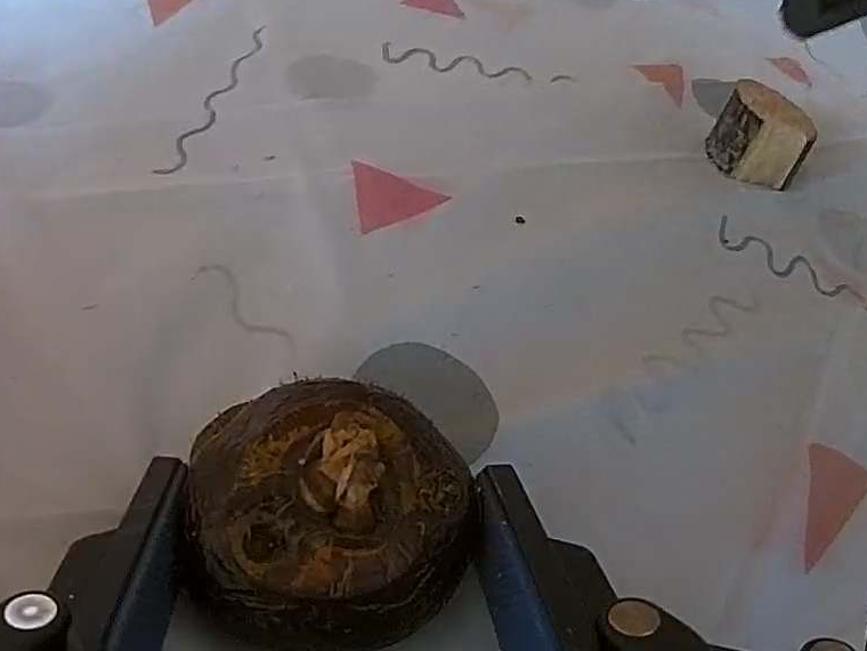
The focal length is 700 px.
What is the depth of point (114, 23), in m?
0.241
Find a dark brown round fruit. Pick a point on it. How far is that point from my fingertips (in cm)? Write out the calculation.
Where the fingertips would meet: pixel (327, 477), depth: about 13.1 cm
Dark brown round fruit: pixel (331, 507), depth: about 9.8 cm
Ahead = object depth - fingertip depth = 9.8 - 13.1 = -3.3 cm
Right of the fingertips: about 0.1 cm
Down from the fingertips: about -0.4 cm
Straight-line distance = sqrt(ahead^2 + right^2 + down^2) = sqrt((-3.3)^2 + 0.1^2 + (-0.4)^2) = 3.3 cm
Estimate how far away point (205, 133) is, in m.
0.198
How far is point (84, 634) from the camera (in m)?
0.069
